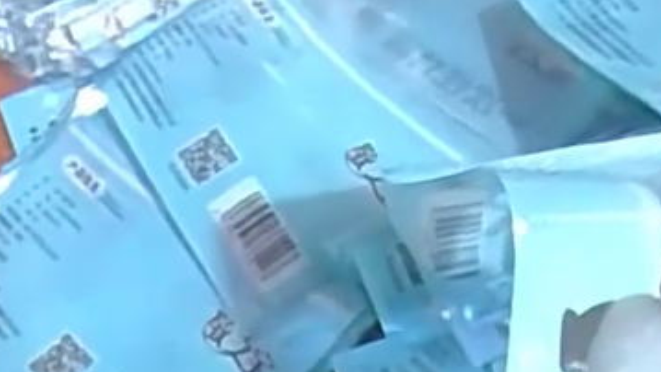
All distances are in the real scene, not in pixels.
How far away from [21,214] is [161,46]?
113 millimetres

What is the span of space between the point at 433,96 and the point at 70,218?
0.189 meters

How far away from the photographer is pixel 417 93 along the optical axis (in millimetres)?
531

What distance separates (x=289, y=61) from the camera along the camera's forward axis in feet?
1.782

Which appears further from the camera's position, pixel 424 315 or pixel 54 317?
pixel 54 317

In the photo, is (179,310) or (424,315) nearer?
(424,315)

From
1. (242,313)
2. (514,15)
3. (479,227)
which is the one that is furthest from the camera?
(514,15)

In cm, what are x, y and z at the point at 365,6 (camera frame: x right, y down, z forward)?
(1.9, -9.6, 57.4)

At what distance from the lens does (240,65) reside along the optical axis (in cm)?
55.0

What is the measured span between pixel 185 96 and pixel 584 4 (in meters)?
0.198

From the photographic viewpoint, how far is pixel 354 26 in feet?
1.869

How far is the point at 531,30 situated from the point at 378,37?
0.260 ft

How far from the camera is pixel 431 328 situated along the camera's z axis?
42.5 centimetres

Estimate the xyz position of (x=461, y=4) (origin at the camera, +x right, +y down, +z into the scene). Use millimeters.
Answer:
(66, -92, 546)

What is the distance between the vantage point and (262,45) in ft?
1.821

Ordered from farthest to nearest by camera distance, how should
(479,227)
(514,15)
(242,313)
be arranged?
1. (514,15)
2. (242,313)
3. (479,227)

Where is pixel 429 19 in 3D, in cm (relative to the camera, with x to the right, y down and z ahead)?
(5.1, -8.6, 55.2)

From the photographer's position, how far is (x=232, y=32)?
551mm

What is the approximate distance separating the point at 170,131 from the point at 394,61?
4.73 inches

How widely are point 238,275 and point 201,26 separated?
146mm

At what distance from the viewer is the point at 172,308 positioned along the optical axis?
481 millimetres

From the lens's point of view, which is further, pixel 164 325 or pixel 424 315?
pixel 164 325

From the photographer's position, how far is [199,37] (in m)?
0.549
